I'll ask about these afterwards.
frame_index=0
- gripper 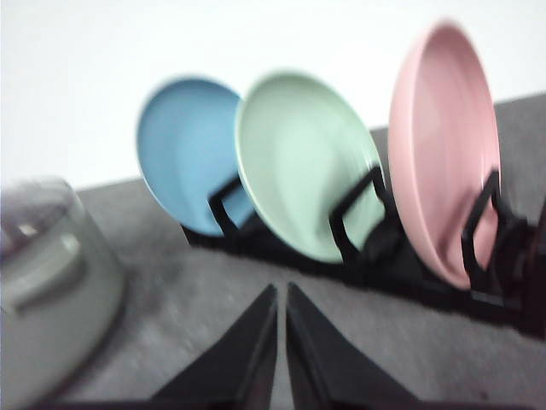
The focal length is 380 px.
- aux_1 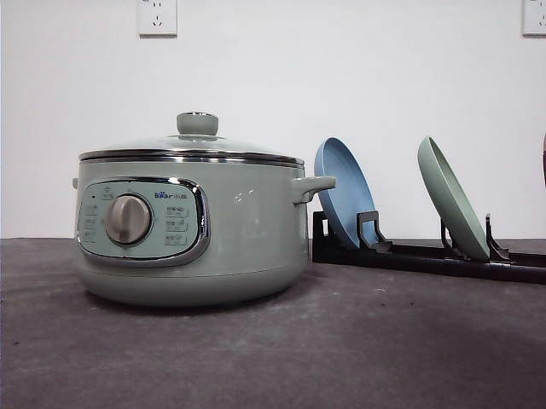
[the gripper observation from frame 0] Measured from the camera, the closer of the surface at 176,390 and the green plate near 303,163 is the surface at 176,390.
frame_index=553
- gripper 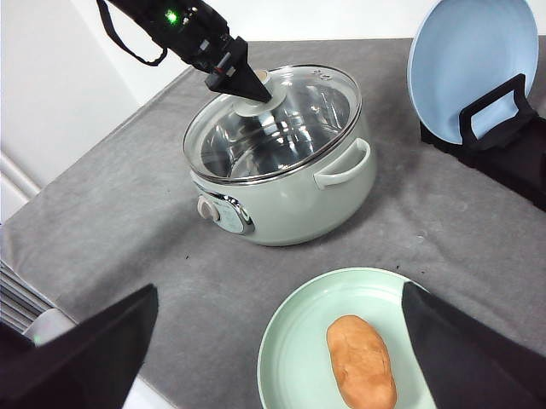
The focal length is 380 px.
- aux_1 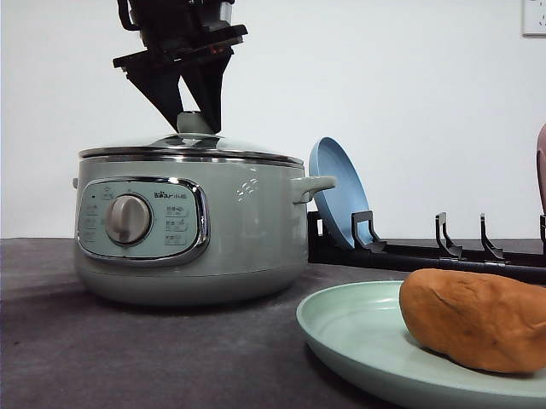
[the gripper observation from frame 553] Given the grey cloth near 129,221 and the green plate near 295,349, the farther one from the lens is the grey cloth.
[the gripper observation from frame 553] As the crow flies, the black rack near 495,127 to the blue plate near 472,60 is 3.7 in.
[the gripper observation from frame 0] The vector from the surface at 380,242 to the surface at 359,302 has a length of 2.7 in.
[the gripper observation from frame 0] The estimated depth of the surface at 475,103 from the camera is 15.1 in.
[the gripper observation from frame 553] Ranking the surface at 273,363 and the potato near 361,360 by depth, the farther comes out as the surface at 273,363.
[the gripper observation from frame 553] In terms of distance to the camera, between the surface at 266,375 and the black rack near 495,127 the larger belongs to the black rack near 495,127.
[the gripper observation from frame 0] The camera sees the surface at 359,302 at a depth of 13.8 in.
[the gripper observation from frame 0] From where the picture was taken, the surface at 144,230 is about 23.3 in away.
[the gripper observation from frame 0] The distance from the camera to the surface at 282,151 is 15.5 in.
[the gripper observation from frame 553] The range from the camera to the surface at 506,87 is 19.6 in.
